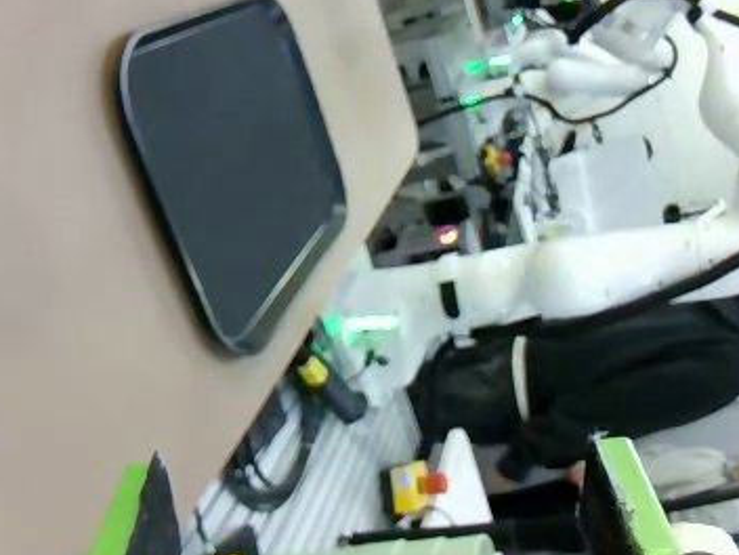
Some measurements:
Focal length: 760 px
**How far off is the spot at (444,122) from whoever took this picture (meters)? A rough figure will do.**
Maybe 2.48 m.

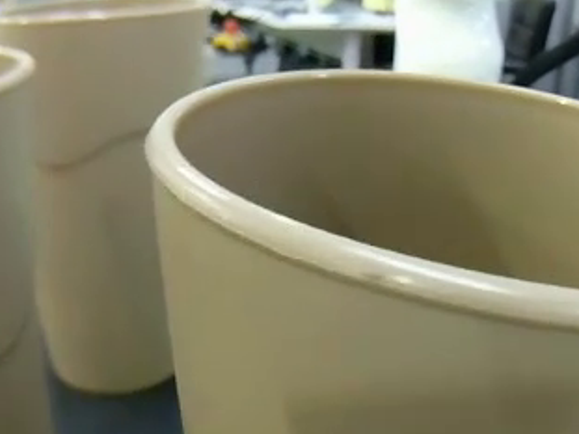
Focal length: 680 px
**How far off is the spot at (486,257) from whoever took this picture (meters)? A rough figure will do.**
Maybe 0.12 m.

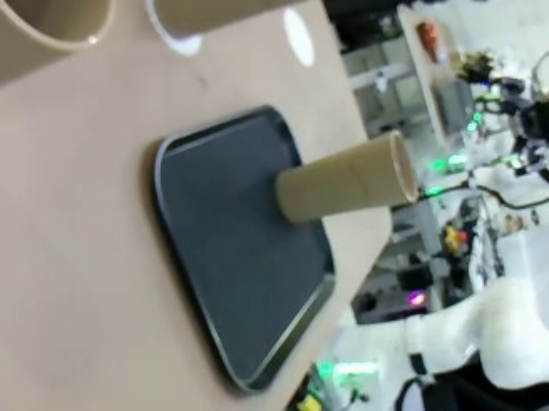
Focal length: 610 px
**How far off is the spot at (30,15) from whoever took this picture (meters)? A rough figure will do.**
Maybe 0.29 m.

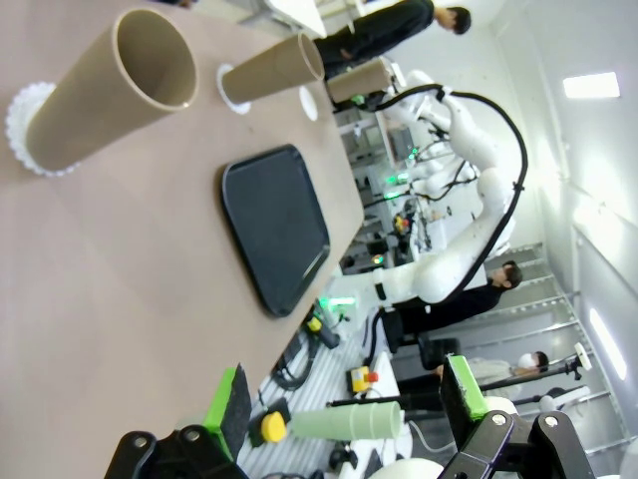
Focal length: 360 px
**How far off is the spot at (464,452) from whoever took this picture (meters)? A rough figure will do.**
Maybe 0.07 m.

